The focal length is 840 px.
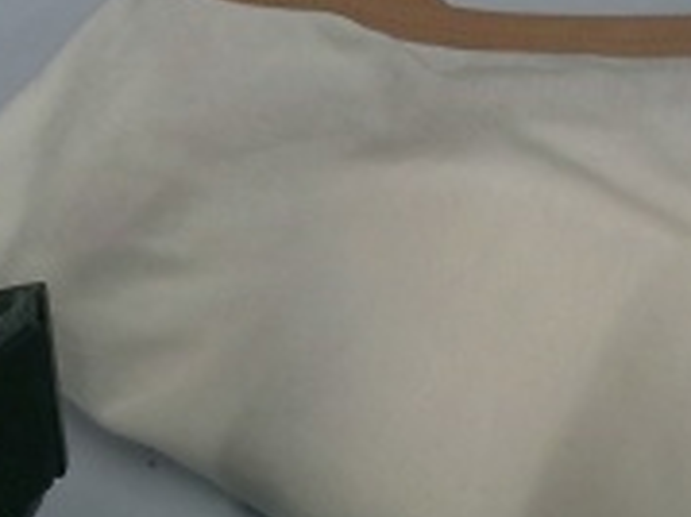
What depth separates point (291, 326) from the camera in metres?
0.139

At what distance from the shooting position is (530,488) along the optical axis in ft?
0.417

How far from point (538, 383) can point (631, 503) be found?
0.023 metres

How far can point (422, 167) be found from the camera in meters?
0.158

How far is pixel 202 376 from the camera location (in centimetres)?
13.3

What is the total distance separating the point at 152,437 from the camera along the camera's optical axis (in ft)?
0.430

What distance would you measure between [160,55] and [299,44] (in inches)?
1.02

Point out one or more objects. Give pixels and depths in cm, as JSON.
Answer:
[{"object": "cloth", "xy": [577, 356], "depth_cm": 14.0}]

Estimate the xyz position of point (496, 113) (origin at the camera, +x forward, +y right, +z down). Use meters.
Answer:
(0.160, 0.029, -0.028)

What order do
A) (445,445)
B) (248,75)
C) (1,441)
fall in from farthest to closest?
(248,75) → (445,445) → (1,441)

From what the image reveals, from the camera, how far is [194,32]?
154 mm

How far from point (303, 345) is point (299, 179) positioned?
1.28 inches

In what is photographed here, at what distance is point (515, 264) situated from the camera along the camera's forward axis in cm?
14.9

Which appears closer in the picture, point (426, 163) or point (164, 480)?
point (164, 480)

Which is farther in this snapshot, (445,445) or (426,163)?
(426,163)

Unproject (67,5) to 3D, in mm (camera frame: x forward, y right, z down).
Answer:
(196, -64, -58)

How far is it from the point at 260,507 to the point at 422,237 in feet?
0.179

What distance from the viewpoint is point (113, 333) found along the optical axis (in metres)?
0.132
